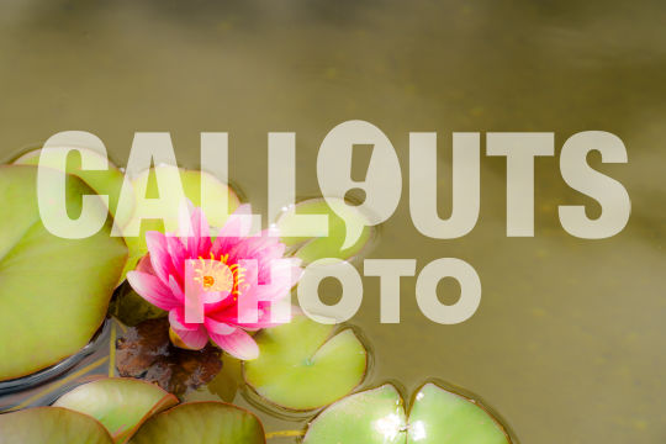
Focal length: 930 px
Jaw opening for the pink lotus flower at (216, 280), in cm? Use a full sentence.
The physical width of the pink lotus flower at (216, 280) comes out to 11.1cm.
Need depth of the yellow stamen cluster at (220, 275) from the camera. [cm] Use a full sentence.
The camera sees the yellow stamen cluster at (220, 275) at a depth of 69.9cm.
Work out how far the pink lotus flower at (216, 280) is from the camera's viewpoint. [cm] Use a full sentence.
The range from the camera to the pink lotus flower at (216, 280) is 69.6cm.
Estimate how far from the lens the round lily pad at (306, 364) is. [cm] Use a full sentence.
In this image, the depth of the round lily pad at (306, 364) is roughly 72.1cm.
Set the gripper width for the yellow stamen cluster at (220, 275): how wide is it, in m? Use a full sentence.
The real-world width of the yellow stamen cluster at (220, 275) is close to 0.037m.
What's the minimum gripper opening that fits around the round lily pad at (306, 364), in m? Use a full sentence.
Measured across, the round lily pad at (306, 364) comes to 0.095m.
